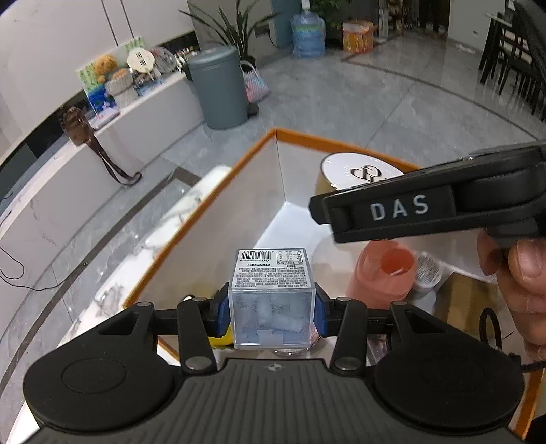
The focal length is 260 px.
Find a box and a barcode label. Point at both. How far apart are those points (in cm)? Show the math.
Box: pixel (272, 286), depth ≈ 12.4 cm
Barcode label: pixel (253, 255), depth ≈ 14.6 cm
Offset across the image ≈ 1.7 cm
Depth offset = 14.6 - 12.4 = 2.2 cm
Distance = sqrt(offset across the image^2 + depth offset^2) = sqrt(1.7^2 + 2.2^2) = 2.8 cm
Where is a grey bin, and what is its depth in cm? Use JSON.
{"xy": [215, 68], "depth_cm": 92.8}
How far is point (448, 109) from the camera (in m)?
1.143
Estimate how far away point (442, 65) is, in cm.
166.2
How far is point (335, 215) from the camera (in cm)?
10.2
